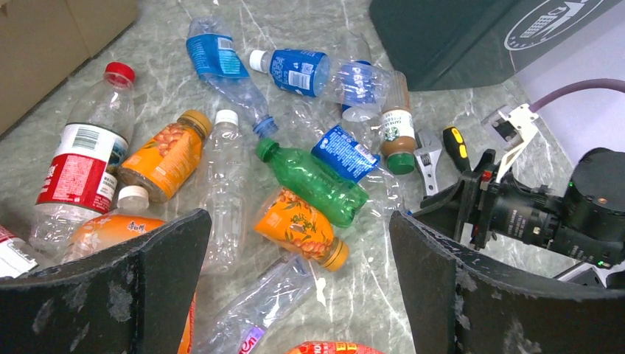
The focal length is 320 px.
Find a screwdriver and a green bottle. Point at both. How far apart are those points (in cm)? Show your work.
Screwdriver: pixel (452, 136), depth ≈ 53.6 cm
Green bottle: pixel (337, 197), depth ≈ 39.1 cm
Difference in the image plane ≈ 22.7 cm
Depth difference = 53.6 - 39.1 = 14.5 cm
Straight-line distance = √(difference in the image plane² + depth difference²) = √(22.7² + 14.5²) = 26.9 cm
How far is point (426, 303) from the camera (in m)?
0.102
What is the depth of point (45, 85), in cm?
37.4
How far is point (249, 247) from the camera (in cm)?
39.8
